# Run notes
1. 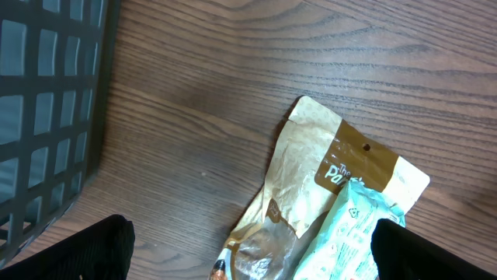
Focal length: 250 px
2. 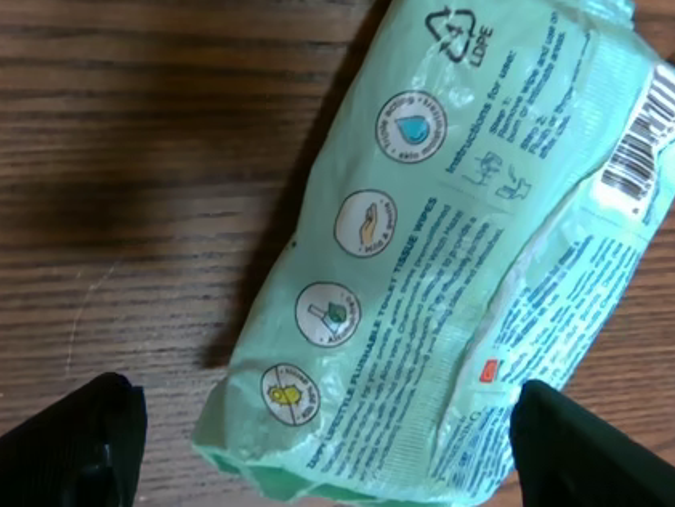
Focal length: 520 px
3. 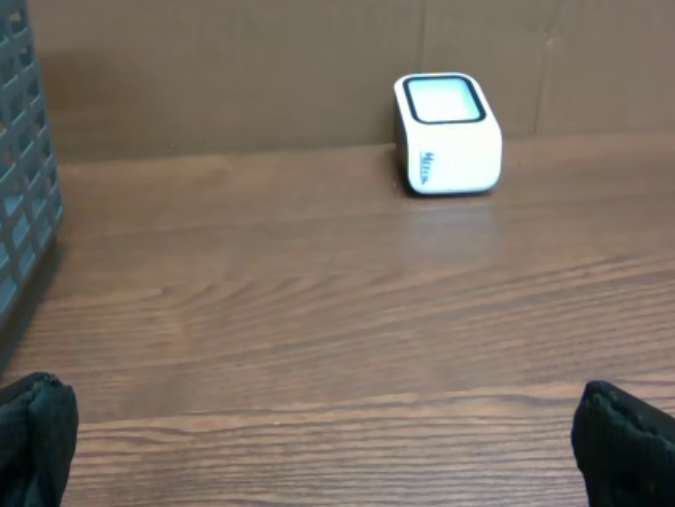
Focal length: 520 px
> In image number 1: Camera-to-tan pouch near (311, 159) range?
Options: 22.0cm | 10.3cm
22.0cm
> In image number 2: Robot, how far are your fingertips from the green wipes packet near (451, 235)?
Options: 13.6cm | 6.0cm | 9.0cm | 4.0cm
4.0cm
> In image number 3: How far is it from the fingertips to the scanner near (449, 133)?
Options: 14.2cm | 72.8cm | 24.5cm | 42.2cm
42.2cm
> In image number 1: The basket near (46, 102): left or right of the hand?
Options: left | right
left
